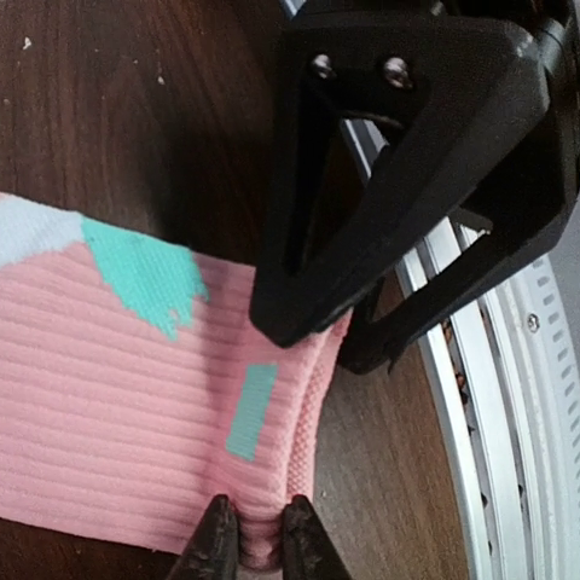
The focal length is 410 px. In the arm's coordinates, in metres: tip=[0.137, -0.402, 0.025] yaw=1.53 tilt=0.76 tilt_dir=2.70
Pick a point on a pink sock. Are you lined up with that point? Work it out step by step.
Pink sock: at (69, 375)
Going straight down, the gripper lands at: (260, 512)
Offset right in the picture ≈ -0.048 m
Offset up in the picture ≈ 0.033 m
Picture right, in the arm's axes = (cos(yaw), sin(yaw)) = (cos(1.53), sin(1.53)) = (0.041, 0.999)
Picture up, in the arm's axes = (-sin(yaw), cos(yaw)) = (-0.999, 0.041)
Move = offset right × picture right + offset up × picture up = -0.048 × (0.041, 0.999) + 0.033 × (-0.999, 0.041) = (-0.035, -0.047) m
New position = tip + move = (0.137, -0.402) + (-0.035, -0.047) = (0.102, -0.449) m
Distance to move = √((-0.035)² + (-0.047)²) = 0.059 m
Lined up (within 0.02 m)? 0.059 ≥ 0.02, so no
